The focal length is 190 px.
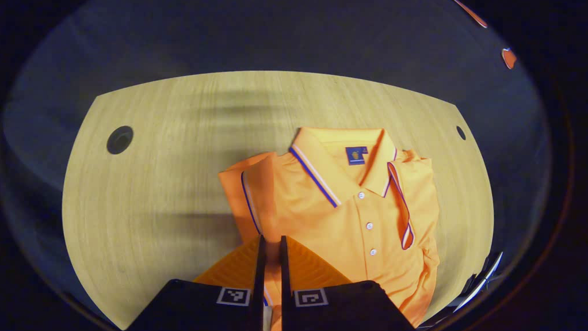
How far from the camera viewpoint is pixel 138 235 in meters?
0.155

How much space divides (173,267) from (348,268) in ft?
0.715

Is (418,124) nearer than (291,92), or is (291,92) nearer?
(291,92)

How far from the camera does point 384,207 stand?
9.48 inches

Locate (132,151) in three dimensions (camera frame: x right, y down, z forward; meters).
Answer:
(-0.246, -0.025, 0.200)

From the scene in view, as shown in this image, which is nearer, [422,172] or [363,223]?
[363,223]

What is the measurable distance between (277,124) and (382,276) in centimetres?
30.4

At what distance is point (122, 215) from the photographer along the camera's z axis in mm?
158

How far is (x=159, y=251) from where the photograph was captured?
15.6 centimetres

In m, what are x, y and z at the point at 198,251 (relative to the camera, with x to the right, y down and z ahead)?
(-0.108, 0.115, 0.171)

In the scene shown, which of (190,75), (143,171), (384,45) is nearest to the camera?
(143,171)

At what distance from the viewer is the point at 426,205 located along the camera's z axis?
0.251 meters

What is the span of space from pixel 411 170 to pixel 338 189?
0.150 metres

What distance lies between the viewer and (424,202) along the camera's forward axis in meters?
0.252

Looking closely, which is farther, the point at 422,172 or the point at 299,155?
the point at 422,172

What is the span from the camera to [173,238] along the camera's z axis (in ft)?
0.557

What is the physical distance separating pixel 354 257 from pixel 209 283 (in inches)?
7.59

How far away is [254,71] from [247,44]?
0.080 meters

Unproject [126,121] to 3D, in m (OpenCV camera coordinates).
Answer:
(-0.294, -0.090, 0.217)

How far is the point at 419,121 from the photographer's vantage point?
35.5 centimetres

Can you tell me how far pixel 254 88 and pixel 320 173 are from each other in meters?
0.205

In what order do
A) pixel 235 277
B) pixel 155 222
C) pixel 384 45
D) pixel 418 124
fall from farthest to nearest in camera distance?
pixel 418 124 → pixel 384 45 → pixel 155 222 → pixel 235 277

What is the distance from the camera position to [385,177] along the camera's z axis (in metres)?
0.256
